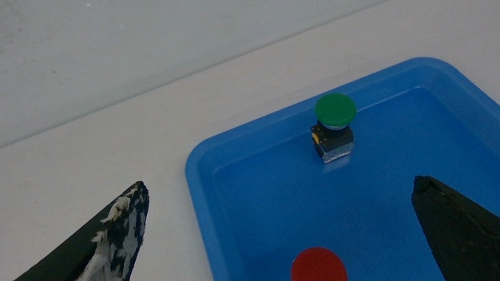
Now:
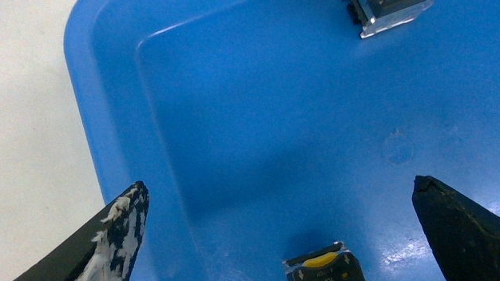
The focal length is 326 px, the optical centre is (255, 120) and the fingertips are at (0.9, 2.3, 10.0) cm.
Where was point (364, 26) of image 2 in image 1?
[322, 156]
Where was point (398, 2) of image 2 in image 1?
[333, 145]
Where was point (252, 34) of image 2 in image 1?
[271, 164]
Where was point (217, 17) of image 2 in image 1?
[253, 157]
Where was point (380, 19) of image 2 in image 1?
[329, 152]
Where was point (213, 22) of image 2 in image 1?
[251, 159]
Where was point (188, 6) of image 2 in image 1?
[239, 152]
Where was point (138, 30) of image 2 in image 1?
[215, 164]
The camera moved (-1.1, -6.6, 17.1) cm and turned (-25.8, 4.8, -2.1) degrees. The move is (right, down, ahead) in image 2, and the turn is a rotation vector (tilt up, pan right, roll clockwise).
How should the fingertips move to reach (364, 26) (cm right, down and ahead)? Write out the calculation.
Same point in image 1: (322, 156)
Lens distortion: small
Corrected for the turn = (322, 156) rotated by (25.8, -4.8, 2.1) degrees = (298, 7)
Shift in x = 298 - 364 = -66 px
Pixels from centre = 298 - 255 = 43 px
Depth = (focal length * move right - pixels from centre * move ahead) / shift = (326 * (-1.1) - 43 * 17.1) / (-66) = (-358.6 - 735.3) / (-66) = -1093.9 / (-66) = 16.6 cm
Right of the camera = (x - centre x) * depth / focal length = (364 - 255) * 16.6 / 326 = 5.6 cm
Down from the camera = (y - centre y) * depth / focal length = (26 - 120) * 16.6 / 326 = -4.8 cm
From the fingertips = (right, down, depth) - fingertips = (5.6, -4.8, 16.6) - (0.9, 2.3, 10.0) = (4.7, -7.1, 6.6) cm
Between the fingers? no
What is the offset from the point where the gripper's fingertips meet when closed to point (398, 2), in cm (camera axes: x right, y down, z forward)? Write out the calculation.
Same point in image 1: (333, 145)
Lens distortion: small
Corrected for the turn = (333, 145) rotated by (25.8, -4.8, 2.1) degrees = (310, -4)
Shift in x = 310 - 398 = -88 px
Pixels from centre = 310 - 255 = 55 px
Depth = (focal length * move right - pixels from centre * move ahead) / shift = (326 * (-1.1) - 55 * 17.1) / (-88) = (-358.6 - 940.5) / (-88) = -1299.1 / (-88) = 14.8 cm
Right of the camera = (x - centre x) * depth / focal length = (398 - 255) * 14.8 / 326 = 6.5 cm
Down from the camera = (y - centre y) * depth / focal length = (2 - 120) * 14.8 / 326 = -5.4 cm
From the fingertips = (right, down, depth) - fingertips = (6.5, -5.4, 14.8) - (0.9, 2.3, 10.0) = (5.6, -7.7, 4.8) cm
Between the fingers? no
